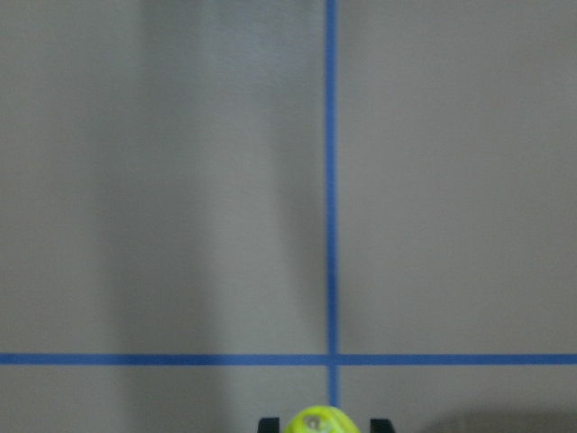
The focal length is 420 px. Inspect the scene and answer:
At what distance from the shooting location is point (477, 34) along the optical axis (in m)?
0.336

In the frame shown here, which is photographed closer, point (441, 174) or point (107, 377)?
point (441, 174)

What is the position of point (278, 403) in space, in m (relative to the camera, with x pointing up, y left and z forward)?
(-0.164, 0.009, 0.361)

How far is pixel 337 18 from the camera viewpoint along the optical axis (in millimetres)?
341

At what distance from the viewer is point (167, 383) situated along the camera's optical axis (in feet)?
1.197

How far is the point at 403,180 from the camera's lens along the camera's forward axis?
0.345 meters

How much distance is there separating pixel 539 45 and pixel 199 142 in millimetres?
289

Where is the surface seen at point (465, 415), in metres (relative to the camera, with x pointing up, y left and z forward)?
(-0.171, -0.151, 0.353)

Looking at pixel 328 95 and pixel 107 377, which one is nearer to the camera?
pixel 328 95

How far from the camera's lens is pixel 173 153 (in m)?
0.353

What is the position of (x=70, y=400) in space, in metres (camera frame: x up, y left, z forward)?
(-0.165, 0.195, 0.370)

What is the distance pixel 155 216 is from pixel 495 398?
32.8 cm

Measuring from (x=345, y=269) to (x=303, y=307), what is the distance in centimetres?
4.9

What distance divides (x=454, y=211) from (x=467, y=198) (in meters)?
0.015

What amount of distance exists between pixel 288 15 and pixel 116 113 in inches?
6.54

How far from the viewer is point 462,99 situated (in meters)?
0.340

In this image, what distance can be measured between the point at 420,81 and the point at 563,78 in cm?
11.5

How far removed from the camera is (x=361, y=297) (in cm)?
35.3

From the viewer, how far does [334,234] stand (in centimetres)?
35.1

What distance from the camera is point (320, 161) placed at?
13.70 inches
